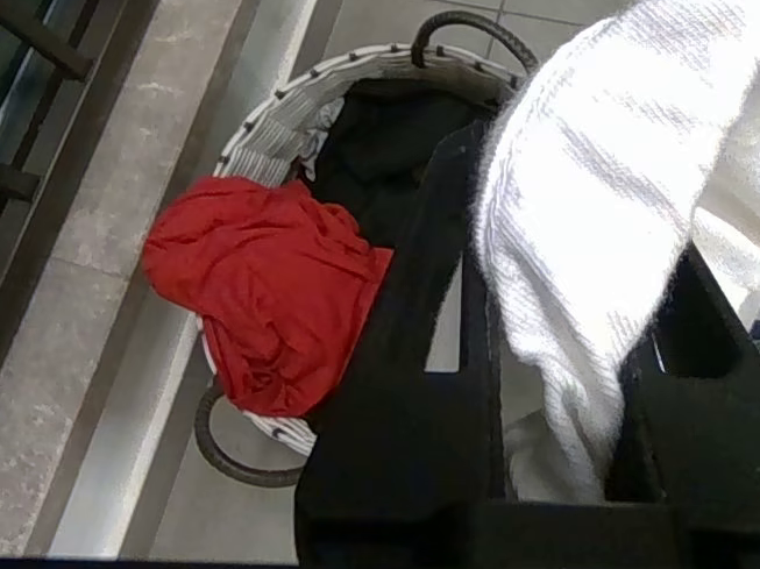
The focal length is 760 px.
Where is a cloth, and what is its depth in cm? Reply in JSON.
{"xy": [400, 114], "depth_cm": 71.9}
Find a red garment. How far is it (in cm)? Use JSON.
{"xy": [261, 260], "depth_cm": 65.4}
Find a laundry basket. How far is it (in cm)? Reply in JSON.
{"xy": [261, 151], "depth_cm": 75.6}
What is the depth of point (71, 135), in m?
0.754
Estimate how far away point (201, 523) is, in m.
0.933
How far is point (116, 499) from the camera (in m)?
0.851
